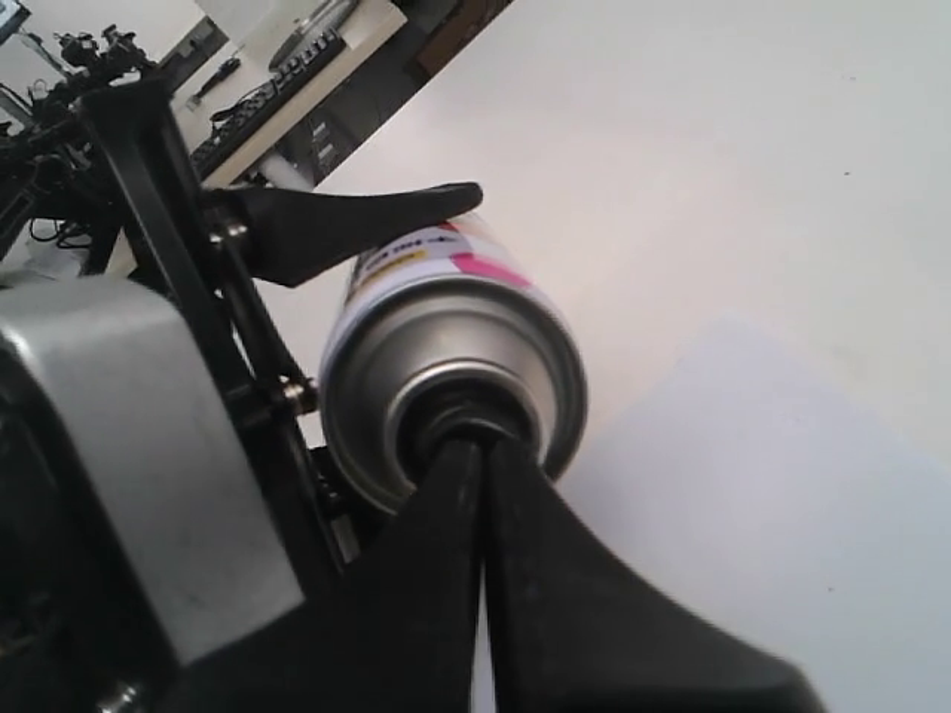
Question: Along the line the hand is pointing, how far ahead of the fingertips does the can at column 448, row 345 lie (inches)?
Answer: 1.3

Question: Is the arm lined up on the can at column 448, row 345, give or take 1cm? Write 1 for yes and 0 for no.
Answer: 0

